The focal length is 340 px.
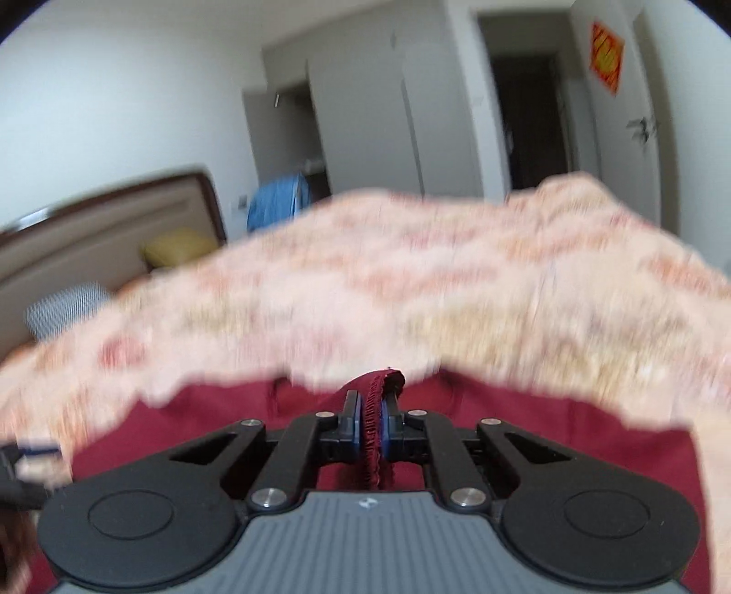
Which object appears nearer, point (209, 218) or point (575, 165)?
point (209, 218)

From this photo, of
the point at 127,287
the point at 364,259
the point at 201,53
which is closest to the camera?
the point at 364,259

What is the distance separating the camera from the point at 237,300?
2.108ft

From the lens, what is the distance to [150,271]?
5.216ft

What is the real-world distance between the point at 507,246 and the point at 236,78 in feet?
9.620

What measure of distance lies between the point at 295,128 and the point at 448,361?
3.424 meters

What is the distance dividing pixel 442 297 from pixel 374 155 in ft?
8.222

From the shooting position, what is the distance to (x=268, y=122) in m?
2.679

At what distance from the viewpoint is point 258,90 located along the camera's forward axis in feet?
8.216

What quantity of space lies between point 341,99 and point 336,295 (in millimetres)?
2634

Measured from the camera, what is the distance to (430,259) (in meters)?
0.658

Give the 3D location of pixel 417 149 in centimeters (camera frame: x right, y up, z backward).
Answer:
(37.5, 134.4, -245.6)

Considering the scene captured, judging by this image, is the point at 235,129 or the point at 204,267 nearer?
the point at 204,267

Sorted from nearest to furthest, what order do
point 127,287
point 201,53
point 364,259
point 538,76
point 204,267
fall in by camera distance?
point 364,259
point 204,267
point 127,287
point 201,53
point 538,76

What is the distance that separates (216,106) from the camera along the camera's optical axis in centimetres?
214.4

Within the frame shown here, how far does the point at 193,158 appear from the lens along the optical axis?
6.780 feet

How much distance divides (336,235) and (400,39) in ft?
7.150

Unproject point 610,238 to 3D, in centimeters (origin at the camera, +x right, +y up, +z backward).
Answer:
(44.6, 14.8, -50.3)

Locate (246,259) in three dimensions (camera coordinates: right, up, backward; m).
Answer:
(-0.398, 0.188, -1.034)

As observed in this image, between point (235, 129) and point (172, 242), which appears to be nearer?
point (172, 242)

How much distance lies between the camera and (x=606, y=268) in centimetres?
40.9

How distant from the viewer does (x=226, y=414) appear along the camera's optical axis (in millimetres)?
294

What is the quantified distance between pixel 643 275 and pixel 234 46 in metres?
3.394
